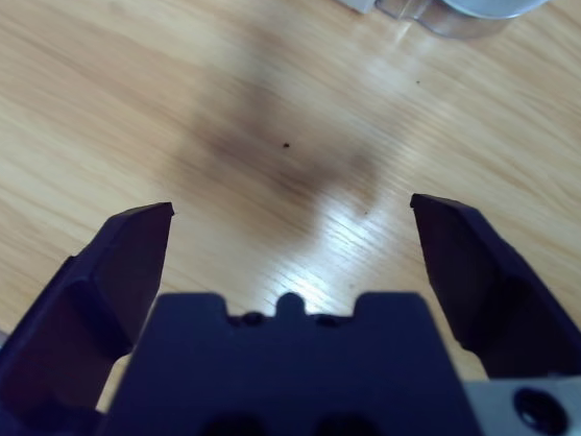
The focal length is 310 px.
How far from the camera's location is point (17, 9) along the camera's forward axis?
0.535 ft

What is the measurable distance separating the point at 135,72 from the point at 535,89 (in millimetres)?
212

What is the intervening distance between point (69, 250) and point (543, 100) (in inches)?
10.97

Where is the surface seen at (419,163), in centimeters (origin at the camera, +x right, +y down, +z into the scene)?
(7.0, -3.0, 16.9)

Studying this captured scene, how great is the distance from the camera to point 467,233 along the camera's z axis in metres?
0.086

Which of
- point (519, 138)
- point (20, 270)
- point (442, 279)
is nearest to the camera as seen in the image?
point (442, 279)

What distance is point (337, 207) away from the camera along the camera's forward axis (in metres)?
0.174

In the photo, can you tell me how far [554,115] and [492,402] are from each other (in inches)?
7.07

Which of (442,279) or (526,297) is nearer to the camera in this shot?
(526,297)

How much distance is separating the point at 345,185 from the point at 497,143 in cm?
8.3

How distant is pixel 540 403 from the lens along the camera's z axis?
46mm

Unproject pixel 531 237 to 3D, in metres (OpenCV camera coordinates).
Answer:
(0.135, 0.011, 0.173)

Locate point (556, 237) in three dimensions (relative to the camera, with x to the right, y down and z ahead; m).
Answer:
(0.149, 0.011, 0.172)

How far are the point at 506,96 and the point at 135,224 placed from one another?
18.5 centimetres

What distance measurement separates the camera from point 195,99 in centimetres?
16.8

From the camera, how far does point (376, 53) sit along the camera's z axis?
0.160 metres

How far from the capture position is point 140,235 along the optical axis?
94 millimetres

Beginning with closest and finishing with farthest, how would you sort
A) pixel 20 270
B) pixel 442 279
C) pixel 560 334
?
1. pixel 560 334
2. pixel 442 279
3. pixel 20 270

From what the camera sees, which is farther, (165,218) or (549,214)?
(549,214)

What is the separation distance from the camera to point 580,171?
16.6 centimetres

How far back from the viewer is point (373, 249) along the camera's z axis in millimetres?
178

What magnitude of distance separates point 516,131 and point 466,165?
30mm
